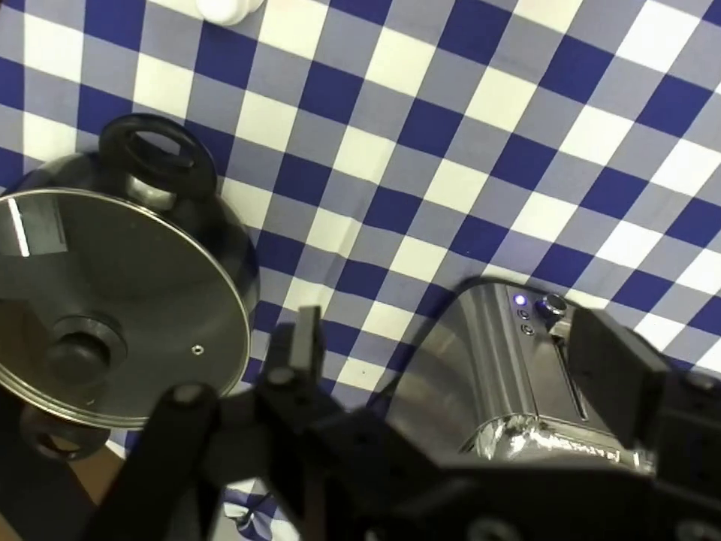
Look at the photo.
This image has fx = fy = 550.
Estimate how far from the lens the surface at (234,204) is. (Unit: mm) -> 521
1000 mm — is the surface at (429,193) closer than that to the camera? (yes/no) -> Yes
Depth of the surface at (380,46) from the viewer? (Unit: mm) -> 443
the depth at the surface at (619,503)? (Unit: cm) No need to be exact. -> 9
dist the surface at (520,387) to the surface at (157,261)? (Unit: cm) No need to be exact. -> 30
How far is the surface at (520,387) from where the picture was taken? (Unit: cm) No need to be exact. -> 43
